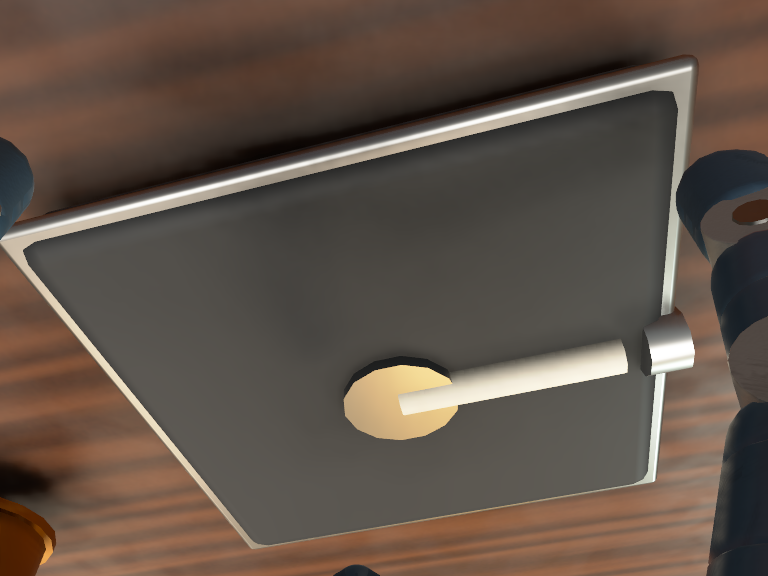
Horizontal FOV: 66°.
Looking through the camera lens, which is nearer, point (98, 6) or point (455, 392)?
point (98, 6)

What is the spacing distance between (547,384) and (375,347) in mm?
58

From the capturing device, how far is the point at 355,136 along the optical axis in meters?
0.155

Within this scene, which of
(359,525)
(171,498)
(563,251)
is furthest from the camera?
(171,498)

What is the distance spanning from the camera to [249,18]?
0.145m

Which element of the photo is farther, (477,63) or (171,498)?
(171,498)

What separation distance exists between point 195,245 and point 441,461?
0.130 m

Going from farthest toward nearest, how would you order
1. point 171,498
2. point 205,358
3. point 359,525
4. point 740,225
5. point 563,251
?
point 171,498
point 359,525
point 205,358
point 563,251
point 740,225

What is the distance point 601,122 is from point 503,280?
52mm

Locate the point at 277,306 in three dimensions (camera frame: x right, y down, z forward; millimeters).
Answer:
(-32, 6, 175)

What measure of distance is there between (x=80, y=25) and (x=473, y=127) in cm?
10.0

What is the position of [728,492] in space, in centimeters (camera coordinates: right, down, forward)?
(3.7, 2.2, 6.3)

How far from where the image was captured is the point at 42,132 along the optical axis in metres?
0.161

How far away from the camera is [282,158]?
0.150m

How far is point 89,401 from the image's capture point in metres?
0.233

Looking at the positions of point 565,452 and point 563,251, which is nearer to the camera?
point 563,251

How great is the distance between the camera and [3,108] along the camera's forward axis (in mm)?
157

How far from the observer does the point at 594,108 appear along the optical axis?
0.142 meters

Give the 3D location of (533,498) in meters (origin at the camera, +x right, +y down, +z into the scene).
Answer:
(0.064, 0.090, 0.252)

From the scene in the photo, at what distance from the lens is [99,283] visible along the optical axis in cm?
16.7

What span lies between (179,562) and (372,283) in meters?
0.239

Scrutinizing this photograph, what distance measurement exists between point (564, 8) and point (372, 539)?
0.270m

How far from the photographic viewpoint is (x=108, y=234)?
158 millimetres
